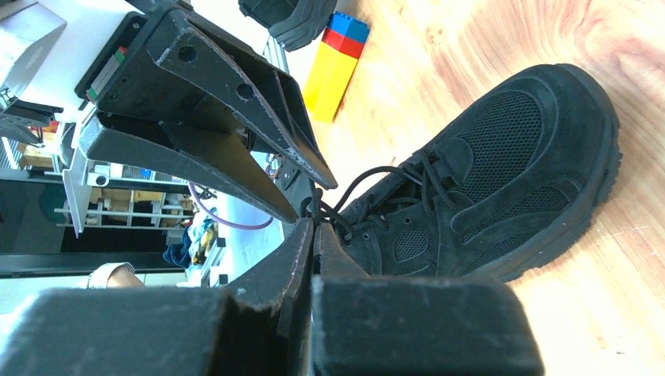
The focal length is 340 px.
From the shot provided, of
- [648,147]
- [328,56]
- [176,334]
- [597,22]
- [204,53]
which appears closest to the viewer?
[176,334]

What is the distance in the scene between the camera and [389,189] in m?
0.233

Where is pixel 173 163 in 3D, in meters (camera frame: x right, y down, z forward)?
(-0.083, -0.012, 0.180)

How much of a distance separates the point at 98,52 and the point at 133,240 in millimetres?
5500

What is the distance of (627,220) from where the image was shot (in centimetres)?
18.6

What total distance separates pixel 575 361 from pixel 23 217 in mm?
5937

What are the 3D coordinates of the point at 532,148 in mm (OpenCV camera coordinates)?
(108, -20, 177)

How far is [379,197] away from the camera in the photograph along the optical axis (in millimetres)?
236

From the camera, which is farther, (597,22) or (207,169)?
(597,22)

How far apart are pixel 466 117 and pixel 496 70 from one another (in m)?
0.088

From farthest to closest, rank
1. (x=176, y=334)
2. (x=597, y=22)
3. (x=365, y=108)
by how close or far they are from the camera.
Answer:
(x=365, y=108), (x=597, y=22), (x=176, y=334)

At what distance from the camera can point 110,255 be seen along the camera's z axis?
4.508 metres

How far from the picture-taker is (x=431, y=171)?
0.688ft

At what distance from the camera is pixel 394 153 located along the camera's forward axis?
0.365 metres

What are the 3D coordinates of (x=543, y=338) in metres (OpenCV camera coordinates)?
(0.140, 0.100, 0.219)

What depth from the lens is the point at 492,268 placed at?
22.0cm

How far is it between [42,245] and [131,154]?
226.56 inches

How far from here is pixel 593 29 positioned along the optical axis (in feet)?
0.688

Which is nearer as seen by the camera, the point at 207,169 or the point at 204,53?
the point at 204,53

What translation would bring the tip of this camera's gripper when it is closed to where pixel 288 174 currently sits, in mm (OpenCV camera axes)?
(-65, -39, 445)

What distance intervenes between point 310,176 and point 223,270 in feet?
2.779

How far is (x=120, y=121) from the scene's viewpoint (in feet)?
0.531

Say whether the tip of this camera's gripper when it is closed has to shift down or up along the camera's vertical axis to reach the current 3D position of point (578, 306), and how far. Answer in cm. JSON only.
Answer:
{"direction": "down", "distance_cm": 5.5}

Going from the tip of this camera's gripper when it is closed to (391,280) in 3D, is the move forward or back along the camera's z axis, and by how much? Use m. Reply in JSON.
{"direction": "back", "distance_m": 0.115}

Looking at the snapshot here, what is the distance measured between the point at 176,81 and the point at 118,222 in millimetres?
5534

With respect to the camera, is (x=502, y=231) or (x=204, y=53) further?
(x=502, y=231)

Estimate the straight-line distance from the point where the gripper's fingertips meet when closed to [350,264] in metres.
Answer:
0.057
